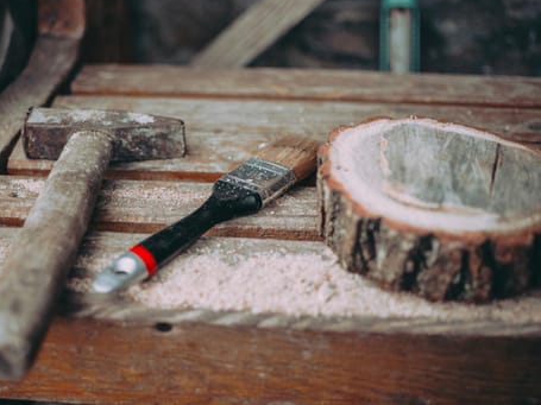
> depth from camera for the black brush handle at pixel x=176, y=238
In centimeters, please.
61.4 centimeters
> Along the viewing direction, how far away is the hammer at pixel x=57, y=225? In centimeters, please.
59.8 centimeters
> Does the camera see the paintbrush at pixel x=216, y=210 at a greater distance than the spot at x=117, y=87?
no
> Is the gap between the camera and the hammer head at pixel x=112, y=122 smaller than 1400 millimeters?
yes
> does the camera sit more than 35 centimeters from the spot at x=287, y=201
yes
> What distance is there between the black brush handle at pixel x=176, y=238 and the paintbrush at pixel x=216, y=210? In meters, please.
0.046 meters
